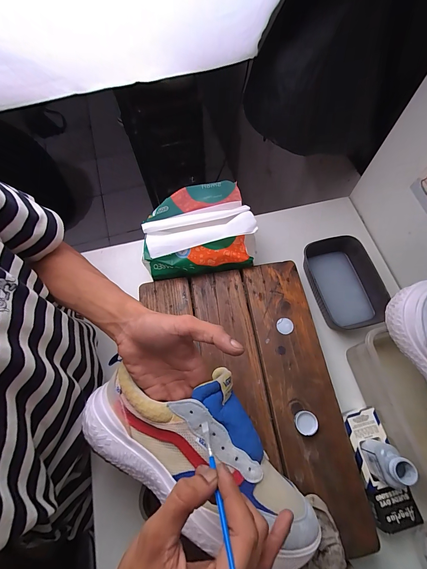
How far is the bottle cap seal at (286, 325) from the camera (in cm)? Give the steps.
Edges: (276, 326), (294, 326)
Real size ≈ 3.0 cm
Size in the image = 294 − 276 = 18 px
Focal length ≈ 270 px
Distance = focal length × real size / size in the image = 270 × 3.0 / 18 = 45.0 cm
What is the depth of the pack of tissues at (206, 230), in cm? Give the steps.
Edges: (141, 227), (257, 227)
Real size ≈ 20.6 cm
Size in the image = 257 − 141 = 116 px
Distance = focal length × real size / size in the image = 270 × 20.6 / 116 = 47.9 cm
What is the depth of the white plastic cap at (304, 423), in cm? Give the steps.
Edges: (306, 410), (306, 436)
Real size ≈ 3.7 cm
Size in the image = 436 − 410 = 26 px
Distance = focal length × real size / size in the image = 270 × 3.7 / 26 = 38.4 cm
